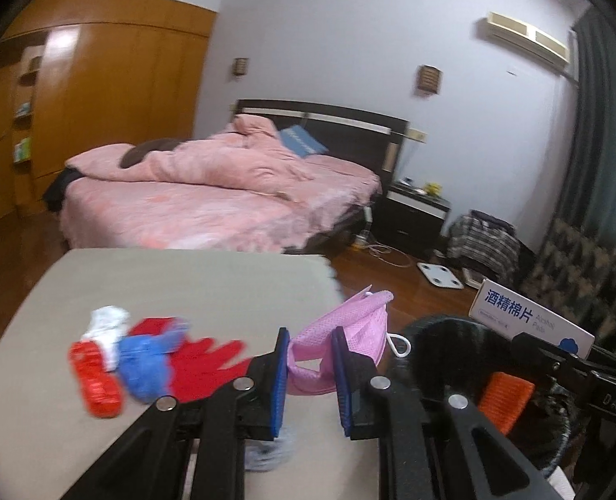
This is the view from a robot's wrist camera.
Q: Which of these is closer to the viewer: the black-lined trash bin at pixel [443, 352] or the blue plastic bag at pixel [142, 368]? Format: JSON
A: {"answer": "blue plastic bag"}
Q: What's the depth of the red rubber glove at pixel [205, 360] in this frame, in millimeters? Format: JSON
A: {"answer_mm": 255}
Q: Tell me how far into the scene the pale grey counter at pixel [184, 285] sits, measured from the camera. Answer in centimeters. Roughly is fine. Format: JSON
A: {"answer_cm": 37}
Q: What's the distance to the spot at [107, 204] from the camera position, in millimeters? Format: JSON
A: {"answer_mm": 719}
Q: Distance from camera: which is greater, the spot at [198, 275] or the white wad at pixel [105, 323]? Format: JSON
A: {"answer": "spot at [198, 275]"}
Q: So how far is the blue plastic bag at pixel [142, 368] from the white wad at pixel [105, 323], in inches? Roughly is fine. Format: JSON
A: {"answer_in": 3}
